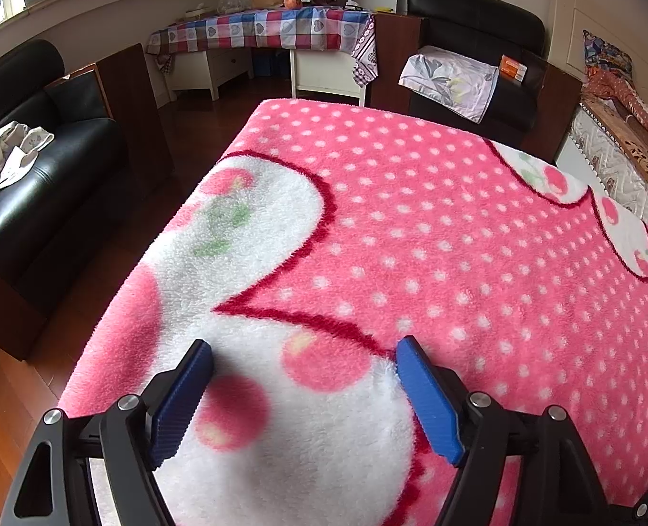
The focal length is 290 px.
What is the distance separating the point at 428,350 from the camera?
0.384ft

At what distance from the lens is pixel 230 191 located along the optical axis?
0.167 m

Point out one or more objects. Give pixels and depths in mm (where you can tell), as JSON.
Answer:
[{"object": "folded floral cloth", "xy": [451, 80], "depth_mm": 908}, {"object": "black armchair", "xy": [23, 192]}, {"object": "plaid-covered table", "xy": [260, 30], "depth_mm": 1020}, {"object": "small orange box", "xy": [512, 68], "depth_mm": 971}, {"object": "crumpled pale cloth", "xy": [8, 158]}, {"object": "pink polka-dot fleece blanket", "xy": [451, 254], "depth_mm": 149}]

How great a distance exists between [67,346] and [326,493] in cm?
85.9

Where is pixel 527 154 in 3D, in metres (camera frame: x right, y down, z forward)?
(0.183, -0.097, 0.204)

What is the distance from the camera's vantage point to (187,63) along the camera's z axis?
49.68 inches

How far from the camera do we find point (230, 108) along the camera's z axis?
1.363m

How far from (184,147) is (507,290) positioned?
1.322 meters

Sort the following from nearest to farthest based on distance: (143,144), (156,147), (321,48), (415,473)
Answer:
(415,473)
(143,144)
(156,147)
(321,48)

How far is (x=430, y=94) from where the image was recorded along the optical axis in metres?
0.983

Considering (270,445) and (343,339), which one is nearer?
(270,445)

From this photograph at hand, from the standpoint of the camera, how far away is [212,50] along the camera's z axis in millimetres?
1226

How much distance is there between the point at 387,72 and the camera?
3.360ft

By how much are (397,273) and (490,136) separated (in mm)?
1249

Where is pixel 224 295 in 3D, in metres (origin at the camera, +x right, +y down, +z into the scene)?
(-0.045, 0.015, 0.128)

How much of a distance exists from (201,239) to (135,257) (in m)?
0.776

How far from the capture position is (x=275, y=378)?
0.108m

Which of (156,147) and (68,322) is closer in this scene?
(68,322)
